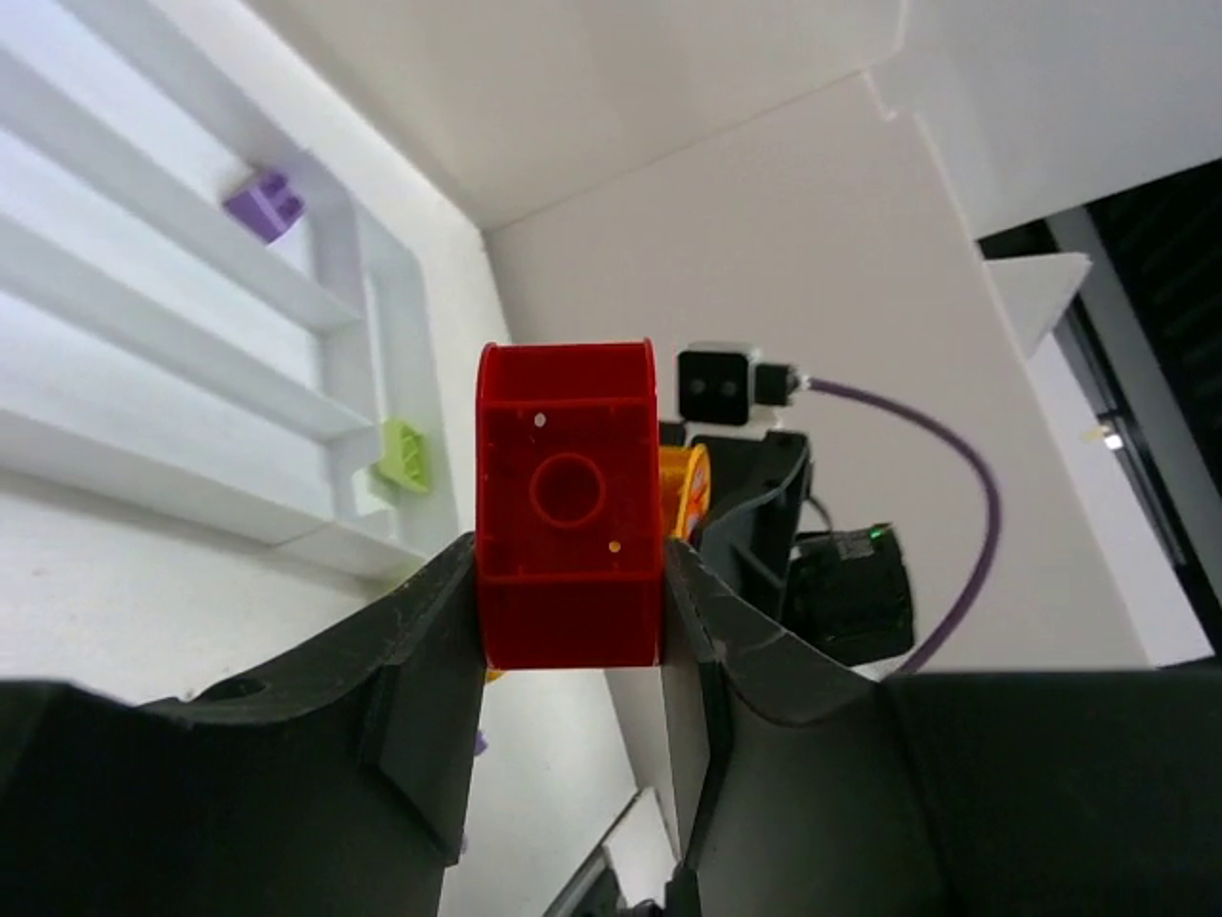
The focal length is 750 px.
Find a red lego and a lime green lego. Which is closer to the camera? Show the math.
Red lego: pixel (566, 415), depth ≈ 13.2 cm
Lime green lego: pixel (405, 457), depth ≈ 51.1 cm
Comparison: 13.2 < 51.1
Closer to the camera: red lego
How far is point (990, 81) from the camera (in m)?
1.006
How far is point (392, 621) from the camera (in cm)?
9.8
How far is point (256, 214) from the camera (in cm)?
44.3
